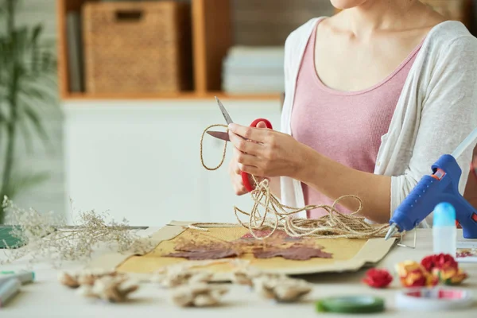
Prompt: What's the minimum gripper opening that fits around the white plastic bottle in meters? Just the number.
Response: 0.04

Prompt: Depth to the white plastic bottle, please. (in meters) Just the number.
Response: 1.90

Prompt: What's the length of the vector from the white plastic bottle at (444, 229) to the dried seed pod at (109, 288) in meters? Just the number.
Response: 0.54

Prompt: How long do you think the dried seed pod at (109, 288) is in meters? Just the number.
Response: 0.08

